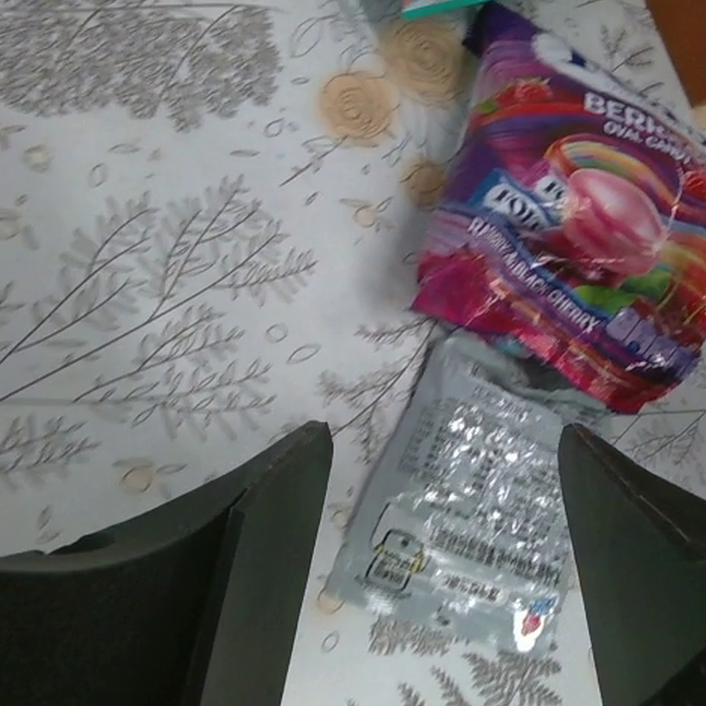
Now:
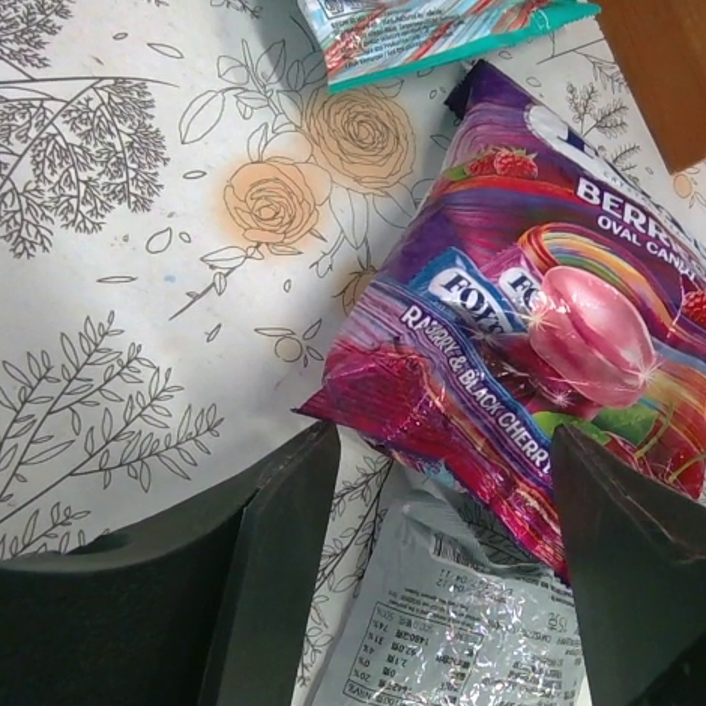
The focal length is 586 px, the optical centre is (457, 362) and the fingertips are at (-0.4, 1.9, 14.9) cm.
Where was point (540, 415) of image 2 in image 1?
[579, 288]
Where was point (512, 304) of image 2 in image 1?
[547, 205]
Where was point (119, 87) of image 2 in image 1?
[248, 13]
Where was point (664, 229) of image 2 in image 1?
[661, 123]
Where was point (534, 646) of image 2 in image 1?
[545, 456]
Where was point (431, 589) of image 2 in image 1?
[467, 399]
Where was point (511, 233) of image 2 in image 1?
[539, 149]
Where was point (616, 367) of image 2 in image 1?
[634, 243]
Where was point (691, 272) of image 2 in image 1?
[686, 156]
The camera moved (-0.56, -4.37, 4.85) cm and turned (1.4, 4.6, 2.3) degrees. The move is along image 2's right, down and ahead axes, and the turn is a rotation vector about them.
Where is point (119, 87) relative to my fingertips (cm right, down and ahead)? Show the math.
Match in image 1: (248, 13)
Lens distortion: small
With the camera's turn undone = (248, 13) rotated by (-1.4, -4.6, -2.3) degrees = (183, 31)
Shift in x = 183 - 119 = 64 px
Pixels from centre = 183 - 457 = -274 px
Depth = (focal length · move right - pixels from centre · move ahead) / shift = (586 · (-0.56) - (-274) · 4.85) / 64 = (-328.16 - (-1328.9)) / 64 = 1000.74 / 64 = 15.6 cm
Right of the camera = (x - centre x) · depth / focal length = (119 - 457) · 15.6 / 586 = -9.0 cm
Down from the camera = (y - centre y) · depth / focal length = (87 - 362) · 15.6 / 586 = -7.3 cm
Offset = (right, down, depth) - fingertips = (-9.0, -7.3, 15.6) - (-0.4, 1.9, 14.9) = (-8.6, -9.2, 0.7) cm
Would the fingertips close on that exact spot? no
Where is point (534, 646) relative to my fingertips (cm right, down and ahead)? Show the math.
Match in image 1: (545, 456)
Lens distortion: small
With the camera's turn undone = (545, 456) rotated by (-1.4, -4.6, -2.3) degrees = (502, 467)
Shift in y = 467 - 646 = -179 px
Pixels from centre = 467 - 362 = 105 px
Depth = (focal length · move down - pixels from centre · move ahead) / shift = (586 · (-4.37) - 105 · 4.85) / (-179) = (-2560.82 - 509.25) / (-179) = -3070.07 / (-179) = 17.2 cm
Right of the camera = (x - centre x) · depth / focal length = (534 - 457) · 17.2 / 586 = 2.3 cm
Down from the camera = (y - centre y) · depth / focal length = (646 - 362) · 17.2 / 586 = 8.3 cm
Offset = (right, down, depth) - fingertips = (2.3, 8.3, 17.2) - (-0.4, 1.9, 14.9) = (2.7, 6.4, 2.3) cm
Would the fingertips close on that exact spot? no
